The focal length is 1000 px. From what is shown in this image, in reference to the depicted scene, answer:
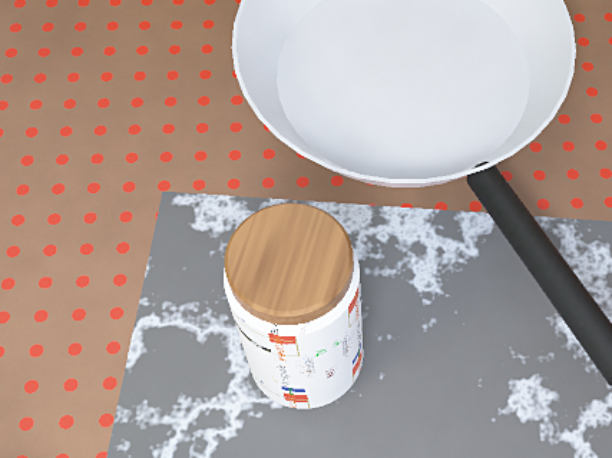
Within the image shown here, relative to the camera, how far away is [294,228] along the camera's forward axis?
52.0 centimetres

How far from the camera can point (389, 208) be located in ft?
2.243

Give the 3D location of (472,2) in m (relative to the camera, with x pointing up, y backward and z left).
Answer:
(0.175, -0.763, -0.128)

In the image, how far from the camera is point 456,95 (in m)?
0.722

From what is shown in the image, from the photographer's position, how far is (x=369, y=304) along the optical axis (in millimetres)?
650

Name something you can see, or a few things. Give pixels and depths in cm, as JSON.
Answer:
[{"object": "jar", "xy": [295, 304], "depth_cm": 49.9}, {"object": "pan", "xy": [420, 75], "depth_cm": 73.2}]

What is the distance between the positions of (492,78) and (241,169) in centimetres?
19.5

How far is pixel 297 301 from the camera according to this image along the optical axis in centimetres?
50.0

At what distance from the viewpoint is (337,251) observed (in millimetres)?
512

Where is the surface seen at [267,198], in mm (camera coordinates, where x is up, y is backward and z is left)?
(21, -694, 26)

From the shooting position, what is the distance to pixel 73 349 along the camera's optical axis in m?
0.650

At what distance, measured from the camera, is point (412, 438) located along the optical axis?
1.985 feet
